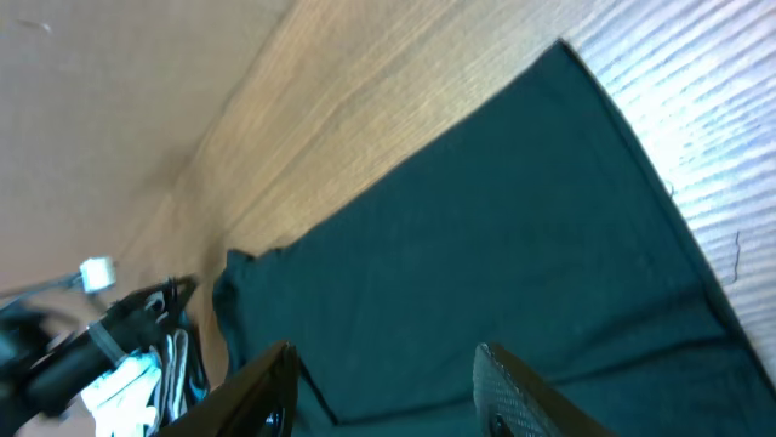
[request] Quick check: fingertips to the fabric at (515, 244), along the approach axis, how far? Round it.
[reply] 20 centimeters.
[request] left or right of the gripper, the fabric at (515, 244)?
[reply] Right.
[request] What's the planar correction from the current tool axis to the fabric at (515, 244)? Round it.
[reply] Right by 10 centimeters / down by 8 centimeters.
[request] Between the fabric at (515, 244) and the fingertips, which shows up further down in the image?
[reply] The fingertips.
